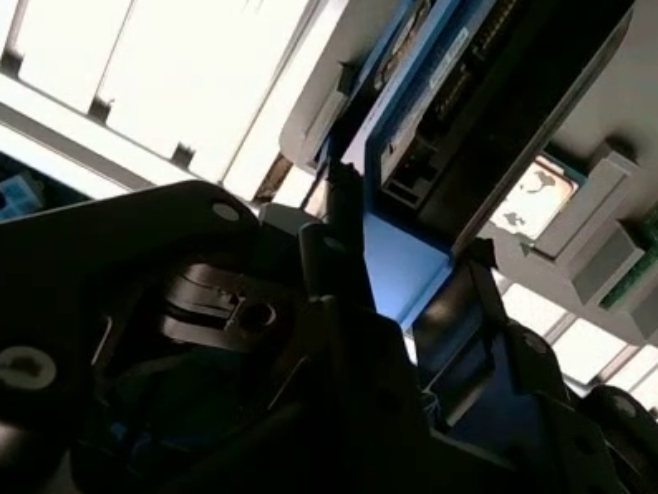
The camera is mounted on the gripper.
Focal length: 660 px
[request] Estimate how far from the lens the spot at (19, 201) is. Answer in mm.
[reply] Looks like 1209 mm.
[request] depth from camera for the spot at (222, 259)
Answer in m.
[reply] It's 0.105 m away.
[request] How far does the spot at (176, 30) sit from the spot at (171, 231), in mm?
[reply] The distance is about 196 mm.
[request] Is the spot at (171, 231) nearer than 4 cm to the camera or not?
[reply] no
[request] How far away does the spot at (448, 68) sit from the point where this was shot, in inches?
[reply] Roughly 4.9 in.
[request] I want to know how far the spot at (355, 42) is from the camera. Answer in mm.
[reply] About 262 mm from the camera.
